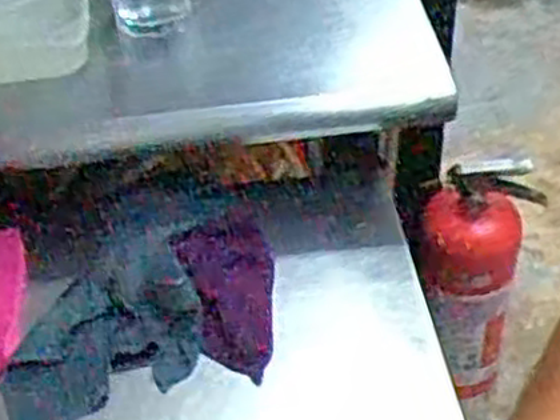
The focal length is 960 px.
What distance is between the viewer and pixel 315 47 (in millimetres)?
1022

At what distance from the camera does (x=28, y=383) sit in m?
0.664

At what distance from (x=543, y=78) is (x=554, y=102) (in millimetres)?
72

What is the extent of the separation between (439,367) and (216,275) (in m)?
0.179

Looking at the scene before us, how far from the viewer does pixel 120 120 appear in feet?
2.439

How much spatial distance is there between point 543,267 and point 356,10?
0.801 metres

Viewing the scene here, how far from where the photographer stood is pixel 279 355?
0.705 metres

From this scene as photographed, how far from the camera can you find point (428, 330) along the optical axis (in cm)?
73.4

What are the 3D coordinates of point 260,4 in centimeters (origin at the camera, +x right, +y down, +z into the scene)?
(-2.0, -20.8, 98.9)

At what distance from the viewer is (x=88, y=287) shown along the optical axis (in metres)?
0.696

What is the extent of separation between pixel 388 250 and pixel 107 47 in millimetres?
286

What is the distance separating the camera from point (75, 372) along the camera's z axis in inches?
26.35

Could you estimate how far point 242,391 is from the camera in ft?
2.259

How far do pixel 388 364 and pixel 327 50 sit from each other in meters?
0.416

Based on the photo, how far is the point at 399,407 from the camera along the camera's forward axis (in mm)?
695

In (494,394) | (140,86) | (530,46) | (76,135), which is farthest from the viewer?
(530,46)

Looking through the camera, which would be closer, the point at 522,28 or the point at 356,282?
the point at 356,282

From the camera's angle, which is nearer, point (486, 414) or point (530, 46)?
point (486, 414)

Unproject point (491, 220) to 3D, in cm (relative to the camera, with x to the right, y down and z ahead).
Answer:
(29.3, 1.5, 134.3)

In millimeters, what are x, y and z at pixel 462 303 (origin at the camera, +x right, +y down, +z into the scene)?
(257, 132, 1361)

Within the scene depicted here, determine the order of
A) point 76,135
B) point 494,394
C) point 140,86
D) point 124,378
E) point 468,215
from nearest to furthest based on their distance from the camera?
point 124,378 < point 76,135 < point 140,86 < point 468,215 < point 494,394

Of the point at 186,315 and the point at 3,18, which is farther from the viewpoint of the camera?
the point at 3,18

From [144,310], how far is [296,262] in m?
0.132
